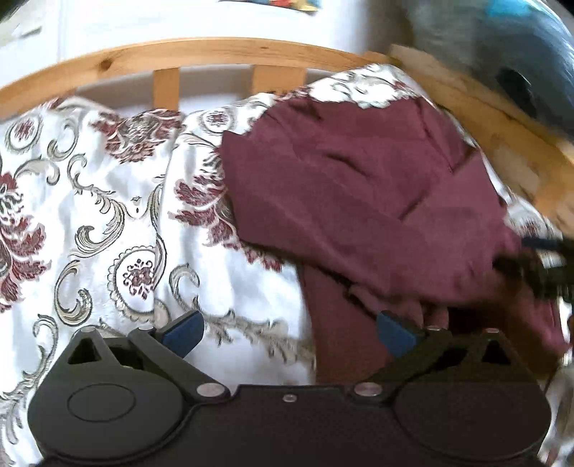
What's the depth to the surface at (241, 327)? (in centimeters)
21.5 cm
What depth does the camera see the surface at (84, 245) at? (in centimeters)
21.7 cm
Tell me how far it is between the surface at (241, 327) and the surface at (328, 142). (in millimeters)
264 mm
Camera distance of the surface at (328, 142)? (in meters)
0.345 m
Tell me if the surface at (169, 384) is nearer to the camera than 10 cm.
yes
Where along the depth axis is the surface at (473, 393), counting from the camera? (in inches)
1.9 in
